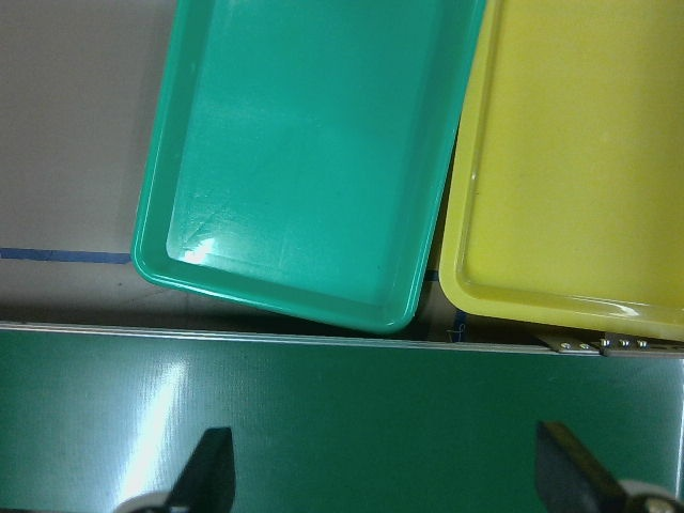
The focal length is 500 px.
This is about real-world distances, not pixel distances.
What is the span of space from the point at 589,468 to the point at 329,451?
0.979 ft

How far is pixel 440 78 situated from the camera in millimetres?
423

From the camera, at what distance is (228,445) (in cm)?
13.9

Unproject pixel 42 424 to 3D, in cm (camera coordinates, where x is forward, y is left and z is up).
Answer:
(39.1, 23.9, -13.3)

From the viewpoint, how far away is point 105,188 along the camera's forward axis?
0.452 meters

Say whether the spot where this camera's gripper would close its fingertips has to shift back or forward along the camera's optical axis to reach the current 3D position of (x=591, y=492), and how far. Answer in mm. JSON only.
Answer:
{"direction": "back", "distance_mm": 49}

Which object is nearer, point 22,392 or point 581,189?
point 22,392

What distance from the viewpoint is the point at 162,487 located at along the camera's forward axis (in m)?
0.392

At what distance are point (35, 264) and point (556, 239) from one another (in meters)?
0.473

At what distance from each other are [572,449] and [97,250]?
439 millimetres

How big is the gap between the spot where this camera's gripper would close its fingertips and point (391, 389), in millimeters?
230

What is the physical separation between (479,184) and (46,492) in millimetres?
438

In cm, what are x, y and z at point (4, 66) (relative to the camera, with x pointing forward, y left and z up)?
(44.9, 30.9, 17.3)

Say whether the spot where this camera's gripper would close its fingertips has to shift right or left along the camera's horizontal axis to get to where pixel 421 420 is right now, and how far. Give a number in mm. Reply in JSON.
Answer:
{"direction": "right", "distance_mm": 48}

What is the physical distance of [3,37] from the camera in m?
0.447

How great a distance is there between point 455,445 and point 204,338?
0.212 meters

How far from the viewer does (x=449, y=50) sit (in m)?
0.419

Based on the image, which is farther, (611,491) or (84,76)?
(84,76)

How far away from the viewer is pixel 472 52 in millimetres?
406

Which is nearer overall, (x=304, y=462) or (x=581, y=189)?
(x=304, y=462)

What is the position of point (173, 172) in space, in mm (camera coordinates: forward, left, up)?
(439, 151, 74)

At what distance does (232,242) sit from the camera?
17.64 inches

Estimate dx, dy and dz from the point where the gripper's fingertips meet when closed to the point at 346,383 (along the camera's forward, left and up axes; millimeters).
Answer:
(225, 10, -40)

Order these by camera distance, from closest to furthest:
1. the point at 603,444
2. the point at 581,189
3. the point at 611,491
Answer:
the point at 611,491 → the point at 603,444 → the point at 581,189

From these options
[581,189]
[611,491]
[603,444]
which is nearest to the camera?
[611,491]

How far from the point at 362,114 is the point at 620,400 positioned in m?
0.311

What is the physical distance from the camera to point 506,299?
16.61 inches
